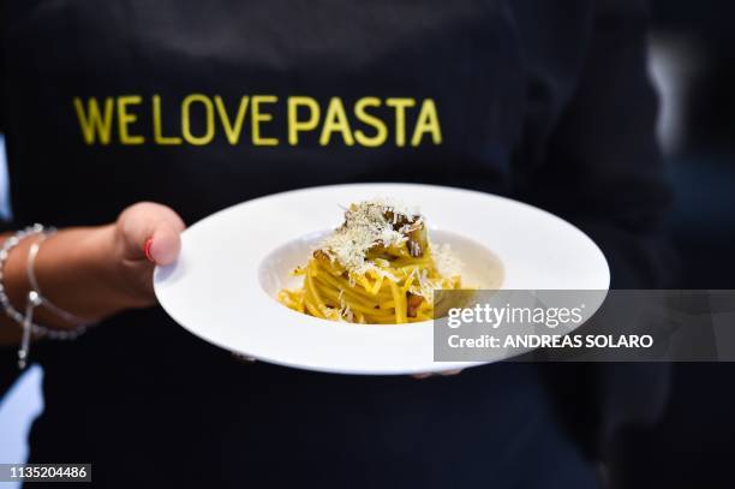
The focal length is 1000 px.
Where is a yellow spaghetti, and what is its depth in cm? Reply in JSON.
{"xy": [375, 268], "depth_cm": 63.4}
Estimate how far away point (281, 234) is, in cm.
66.1
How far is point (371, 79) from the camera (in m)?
0.701
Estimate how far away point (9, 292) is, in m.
0.714
